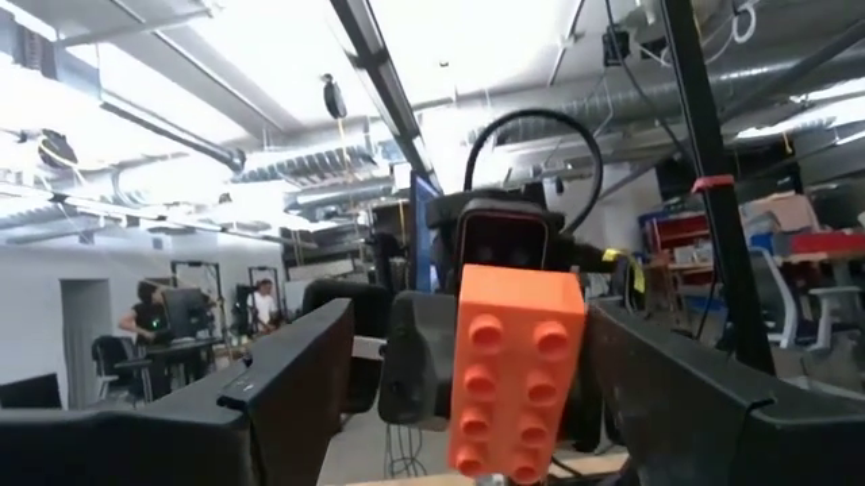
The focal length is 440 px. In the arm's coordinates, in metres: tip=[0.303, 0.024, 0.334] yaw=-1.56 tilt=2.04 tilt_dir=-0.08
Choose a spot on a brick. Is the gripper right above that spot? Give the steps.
Brick: at (518, 370)
Where the gripper would land: (476, 323)
Error right in the picture ≈ 0.009 m
Error up in the picture ≈ 0.009 m (as if seen from straight overhead; perspective puts the point's pixel below the landing spot)
Picture right, in the arm's axes = (cos(yaw), sin(yaw)) = (cos(-1.56), sin(-1.56)) = (0.011, -1.000)
Picture up, in the arm's axes = (-sin(yaw), cos(yaw)) = (1.000, 0.011)
Move = error right × picture right + error up × picture up = 0.009 × (0.011, -1.000) + 0.009 × (1.000, 0.011) = (0.009, -0.009) m
New position = tip + move = (0.303, 0.024) + (0.009, -0.009) = (0.312, 0.015) m
Length of the move = √(0.009² + (-0.009)²) = 0.013 m
Lined up (within 0.02 m)? 0.013 < 0.02, so yes
